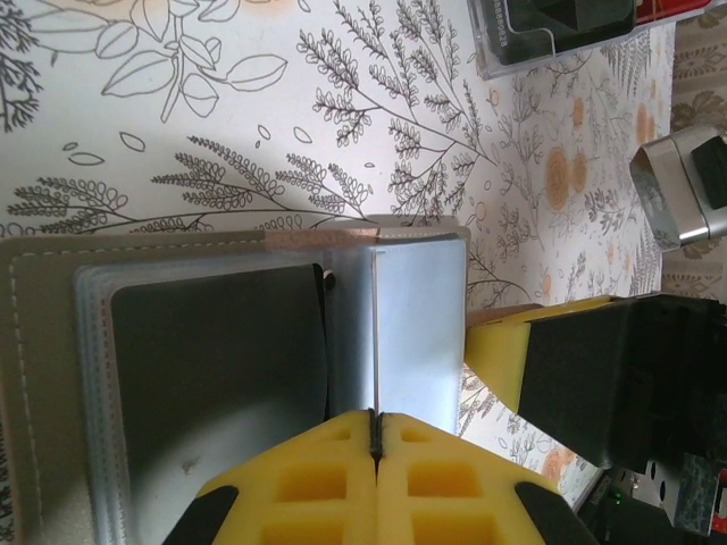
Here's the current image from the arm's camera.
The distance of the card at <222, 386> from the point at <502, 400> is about 114 millimetres.
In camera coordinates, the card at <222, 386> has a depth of 100 millimetres.
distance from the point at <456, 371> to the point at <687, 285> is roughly 550 millimetres
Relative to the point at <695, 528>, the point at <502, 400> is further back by 44 millimetres.
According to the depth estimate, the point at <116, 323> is 85 millimetres from the camera.
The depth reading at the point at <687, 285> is 574 millimetres.
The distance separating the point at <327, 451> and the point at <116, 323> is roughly 48 millimetres.
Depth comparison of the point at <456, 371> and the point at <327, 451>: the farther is the point at <456, 371>.
